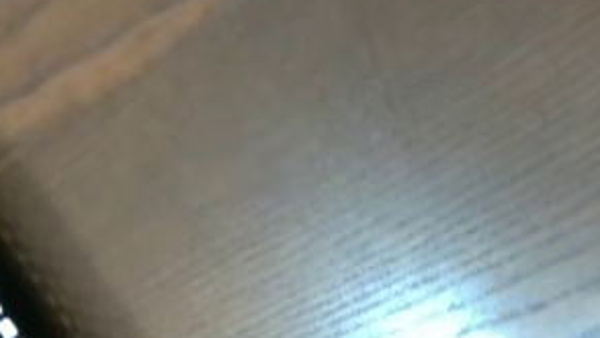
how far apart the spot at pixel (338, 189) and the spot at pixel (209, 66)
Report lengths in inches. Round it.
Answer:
3 in
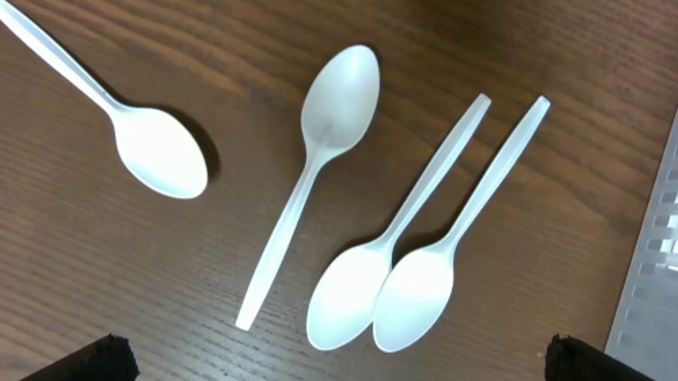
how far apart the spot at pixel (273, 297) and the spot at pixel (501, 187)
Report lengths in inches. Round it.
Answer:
6 in
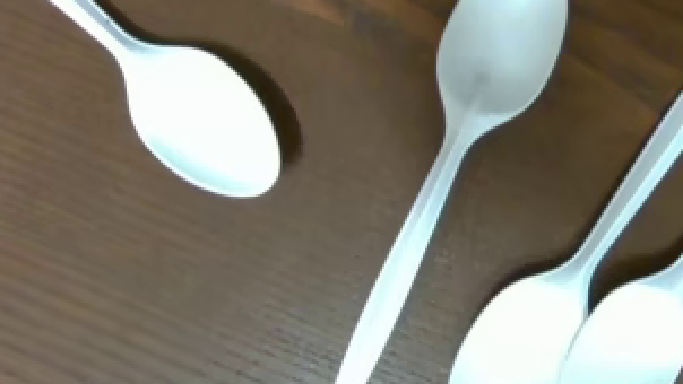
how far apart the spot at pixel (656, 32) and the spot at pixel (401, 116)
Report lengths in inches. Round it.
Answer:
4 in
